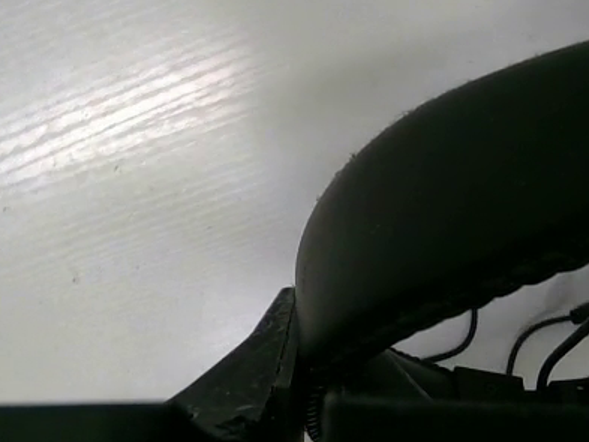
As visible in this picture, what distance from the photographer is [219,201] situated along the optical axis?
29.3 centimetres

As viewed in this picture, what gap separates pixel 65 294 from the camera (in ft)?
0.980

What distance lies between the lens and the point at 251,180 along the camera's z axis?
11.47 inches

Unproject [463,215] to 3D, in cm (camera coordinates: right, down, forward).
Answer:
(2.1, -0.1, 7.0)

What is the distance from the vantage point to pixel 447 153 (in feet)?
0.245

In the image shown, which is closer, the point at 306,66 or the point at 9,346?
the point at 306,66

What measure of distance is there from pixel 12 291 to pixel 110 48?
12.6 centimetres

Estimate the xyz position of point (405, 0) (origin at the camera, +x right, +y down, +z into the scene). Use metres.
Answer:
(0.053, -0.104, 0.277)

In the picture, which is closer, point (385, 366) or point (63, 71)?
point (385, 366)

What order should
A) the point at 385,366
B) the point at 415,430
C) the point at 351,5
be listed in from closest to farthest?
1. the point at 415,430
2. the point at 385,366
3. the point at 351,5

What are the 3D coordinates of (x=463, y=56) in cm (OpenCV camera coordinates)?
(8.3, -8.0, 28.3)

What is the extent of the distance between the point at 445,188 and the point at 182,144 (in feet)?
0.746

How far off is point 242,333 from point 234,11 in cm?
15.7

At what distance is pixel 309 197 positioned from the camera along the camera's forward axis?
0.294m

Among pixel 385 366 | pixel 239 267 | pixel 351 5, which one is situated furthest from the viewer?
pixel 239 267

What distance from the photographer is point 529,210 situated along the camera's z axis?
6.5 centimetres

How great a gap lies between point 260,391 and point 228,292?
22.0cm

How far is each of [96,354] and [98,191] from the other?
84mm

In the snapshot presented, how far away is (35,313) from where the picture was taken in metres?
0.300

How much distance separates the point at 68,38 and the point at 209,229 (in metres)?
0.107

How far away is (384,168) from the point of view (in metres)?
0.083

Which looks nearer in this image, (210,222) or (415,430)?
(415,430)

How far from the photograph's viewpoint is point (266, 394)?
0.083 metres
